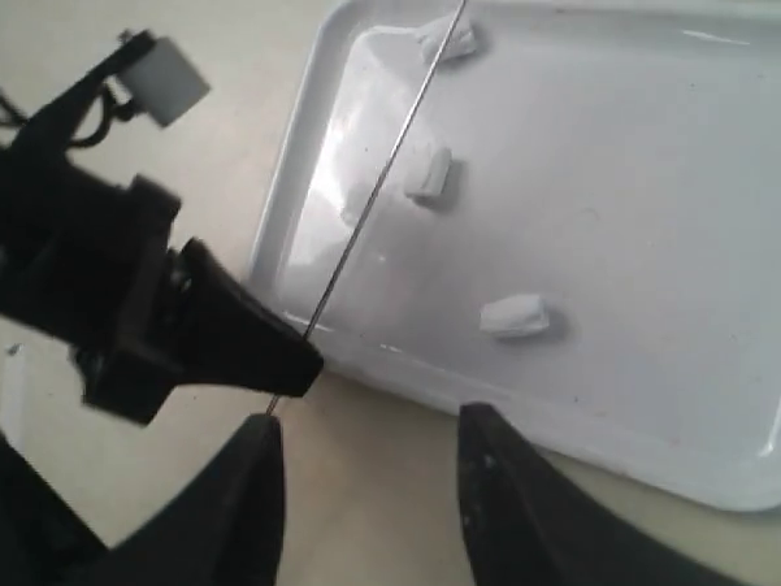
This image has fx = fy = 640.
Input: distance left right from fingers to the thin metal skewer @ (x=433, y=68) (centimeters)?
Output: right: 3.7 centimeters
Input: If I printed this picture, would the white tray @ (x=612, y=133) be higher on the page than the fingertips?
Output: yes
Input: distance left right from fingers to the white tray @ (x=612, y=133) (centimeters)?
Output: right: 11.1 centimeters
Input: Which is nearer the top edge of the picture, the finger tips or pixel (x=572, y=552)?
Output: the finger tips
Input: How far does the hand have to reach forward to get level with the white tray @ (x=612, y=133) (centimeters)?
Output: about 18.9 centimeters
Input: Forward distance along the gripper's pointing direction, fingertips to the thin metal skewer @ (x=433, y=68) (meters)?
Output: about 0.243 meters
